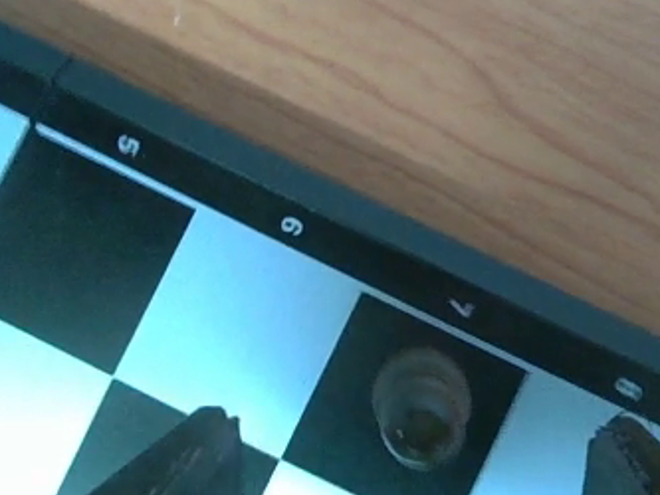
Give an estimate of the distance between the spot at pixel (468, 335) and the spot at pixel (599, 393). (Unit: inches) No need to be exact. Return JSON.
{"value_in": 1}
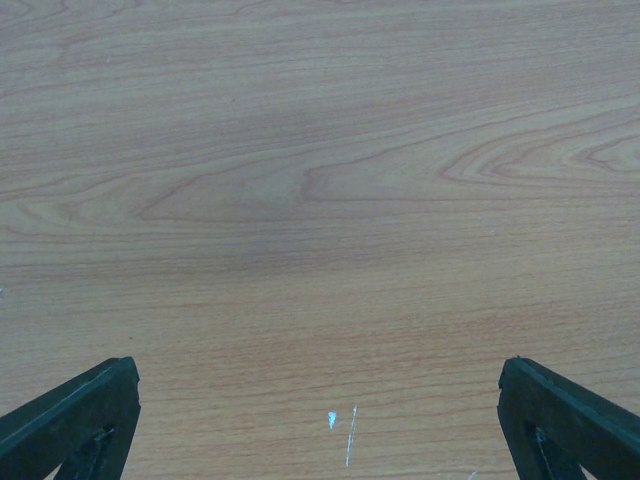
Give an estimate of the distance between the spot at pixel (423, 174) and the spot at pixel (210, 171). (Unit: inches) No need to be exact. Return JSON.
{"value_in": 6}
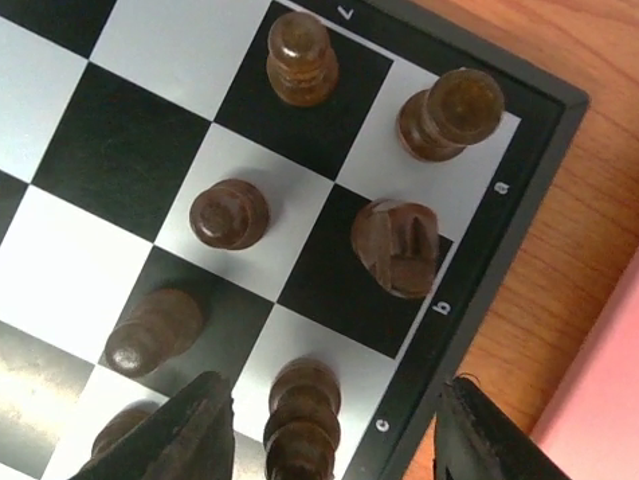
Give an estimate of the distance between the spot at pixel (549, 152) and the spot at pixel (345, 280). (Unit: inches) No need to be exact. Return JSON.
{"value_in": 2}
